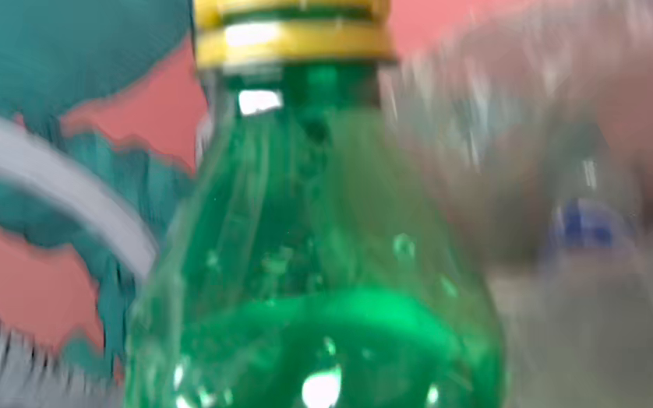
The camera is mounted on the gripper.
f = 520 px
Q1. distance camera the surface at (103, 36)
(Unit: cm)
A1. That's 55.9 cm.

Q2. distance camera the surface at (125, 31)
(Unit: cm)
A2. That's 57.4 cm.

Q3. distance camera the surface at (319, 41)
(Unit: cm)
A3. That's 7.4 cm.

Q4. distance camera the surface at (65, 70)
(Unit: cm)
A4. That's 54.0 cm.

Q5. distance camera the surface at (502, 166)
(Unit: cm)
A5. That's 41.6 cm.

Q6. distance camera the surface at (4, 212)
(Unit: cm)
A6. That's 52.4 cm.

